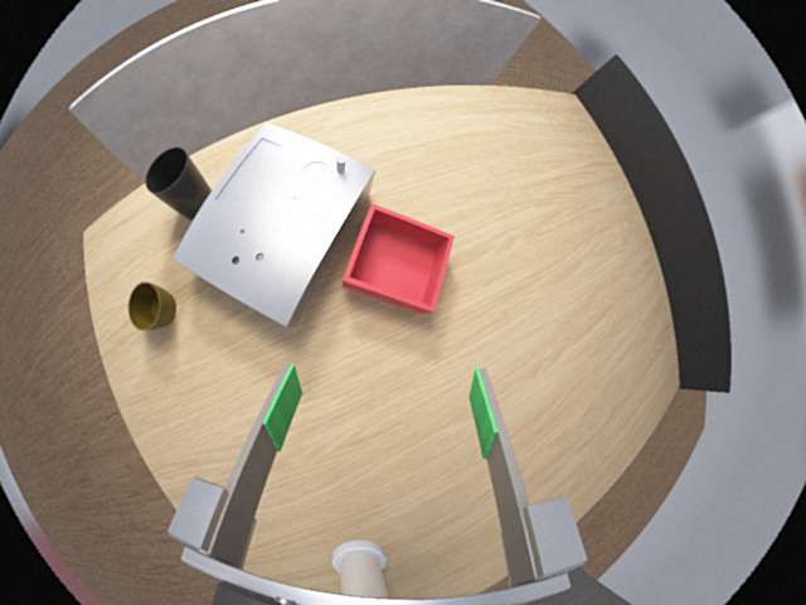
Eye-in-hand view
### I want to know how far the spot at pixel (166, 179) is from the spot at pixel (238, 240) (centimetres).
17.5

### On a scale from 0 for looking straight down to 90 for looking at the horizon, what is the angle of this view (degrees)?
14

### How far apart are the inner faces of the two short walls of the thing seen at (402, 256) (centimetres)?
10.4

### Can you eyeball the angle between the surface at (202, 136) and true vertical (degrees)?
0

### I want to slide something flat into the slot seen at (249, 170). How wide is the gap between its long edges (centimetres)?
3.8

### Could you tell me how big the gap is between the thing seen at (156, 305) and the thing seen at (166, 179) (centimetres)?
10.3

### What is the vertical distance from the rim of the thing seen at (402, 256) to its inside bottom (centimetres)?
4.5

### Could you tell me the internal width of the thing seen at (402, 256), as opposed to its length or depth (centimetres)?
9.3

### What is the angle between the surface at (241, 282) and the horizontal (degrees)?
0

